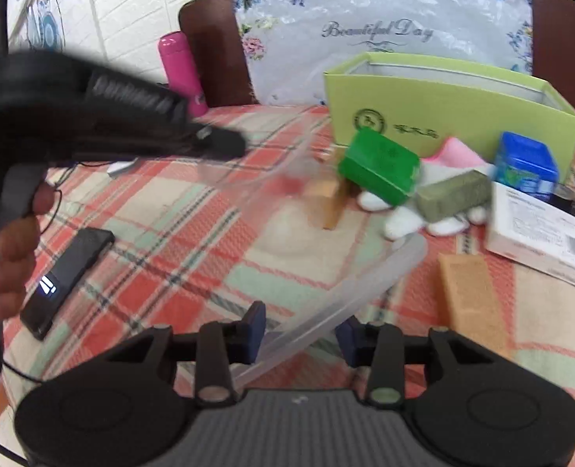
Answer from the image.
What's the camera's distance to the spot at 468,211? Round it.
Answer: about 20 cm
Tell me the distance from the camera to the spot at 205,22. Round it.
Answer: about 46 cm
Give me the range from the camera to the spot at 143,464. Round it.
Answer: about 3 cm
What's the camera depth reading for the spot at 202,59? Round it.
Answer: about 52 cm
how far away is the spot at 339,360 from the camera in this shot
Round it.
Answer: about 15 cm
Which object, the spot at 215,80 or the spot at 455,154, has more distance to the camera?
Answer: the spot at 215,80
